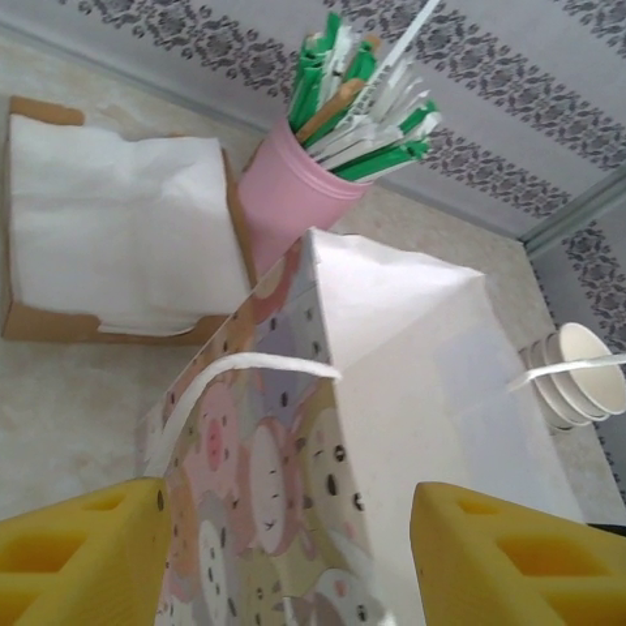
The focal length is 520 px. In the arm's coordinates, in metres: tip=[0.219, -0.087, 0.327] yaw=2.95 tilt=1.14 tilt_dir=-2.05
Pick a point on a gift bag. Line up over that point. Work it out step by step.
Gift bag: pixel (291, 466)
Spot straight below the gripper: (21, 617)
Offset right in the image: about 0.055 m
Offset up in the image: about 0.041 m
Image right, in the arm's axes = (cos(yaw), sin(yaw)) = (cos(2.95), sin(2.95)) = (-0.982, 0.190)
Image up, in the arm's axes = (-sin(yaw), cos(yaw)) = (-0.190, -0.982)
Move = offset right * image right + offset up * image up = 0.055 * (-0.982, 0.190) + 0.041 * (-0.190, -0.982) = (-0.062, -0.030) m
Target = tip + move = (0.219, -0.087) + (-0.062, -0.030) = (0.157, -0.117) m
Distance to move = sqrt((-0.062)^2 + (-0.030)^2) = 0.069 m
Lined up to begin with (within 0.02 m)? 0.069 >= 0.02, so no
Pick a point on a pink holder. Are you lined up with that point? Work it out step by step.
Pink holder: pixel (288, 194)
Spot straight below the gripper: (21, 617)
Offset right in the image: about 0.120 m
Offset up in the image: about 0.337 m
Image right, in the arm's axes = (cos(yaw), sin(yaw)) = (cos(2.95), sin(2.95)) = (-0.982, 0.190)
Image up, in the arm's axes = (-sin(yaw), cos(yaw)) = (-0.190, -0.982)
Move = offset right * image right + offset up * image up = 0.120 * (-0.982, 0.190) + 0.337 * (-0.190, -0.982) = (-0.182, -0.308) m
Target = tip + move = (0.219, -0.087) + (-0.182, -0.308) = (0.037, -0.395) m
Distance to move = sqrt((-0.182)^2 + (-0.308)^2) = 0.358 m
Lined up (within 0.02 m)? 0.358 >= 0.02, so no
